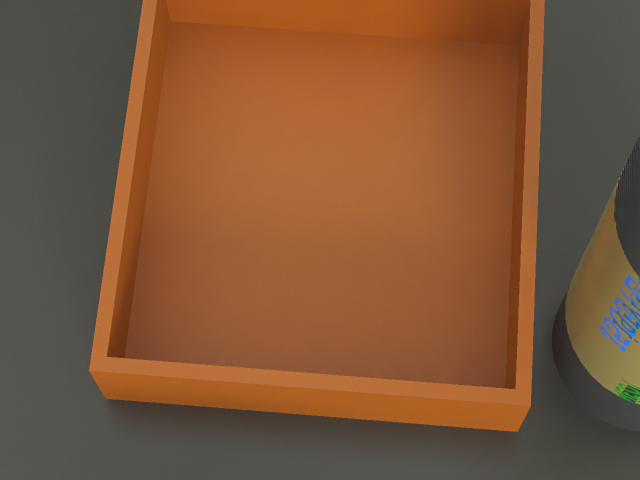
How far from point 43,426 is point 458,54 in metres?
0.251

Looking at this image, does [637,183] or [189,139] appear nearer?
[637,183]

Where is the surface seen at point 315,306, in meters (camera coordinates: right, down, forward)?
(-0.002, 0.029, 0.629)

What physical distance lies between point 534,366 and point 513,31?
154 mm

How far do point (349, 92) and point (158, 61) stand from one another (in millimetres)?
88

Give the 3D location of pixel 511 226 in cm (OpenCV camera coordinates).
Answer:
(8.5, -0.6, 64.2)

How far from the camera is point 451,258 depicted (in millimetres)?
637

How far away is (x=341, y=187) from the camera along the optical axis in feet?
2.129

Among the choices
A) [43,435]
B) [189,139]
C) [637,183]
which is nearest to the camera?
[637,183]

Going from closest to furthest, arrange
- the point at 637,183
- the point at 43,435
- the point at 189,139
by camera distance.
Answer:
the point at 637,183, the point at 43,435, the point at 189,139

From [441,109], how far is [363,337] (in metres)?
0.114

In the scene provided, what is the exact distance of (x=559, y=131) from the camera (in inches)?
26.02

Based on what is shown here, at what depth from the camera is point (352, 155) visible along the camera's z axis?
0.654 metres

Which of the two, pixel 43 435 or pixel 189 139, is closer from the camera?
pixel 43 435

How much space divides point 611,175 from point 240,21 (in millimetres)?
184

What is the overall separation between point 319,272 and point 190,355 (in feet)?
0.219

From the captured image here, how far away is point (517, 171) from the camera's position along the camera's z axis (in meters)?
0.635

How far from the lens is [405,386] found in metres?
0.574

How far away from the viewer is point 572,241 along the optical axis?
2.106 feet

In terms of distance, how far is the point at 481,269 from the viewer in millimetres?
635

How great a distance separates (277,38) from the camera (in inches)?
26.61

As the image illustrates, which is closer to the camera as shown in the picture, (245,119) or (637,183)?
(637,183)

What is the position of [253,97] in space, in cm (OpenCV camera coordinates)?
(-3.0, -6.5, 66.5)
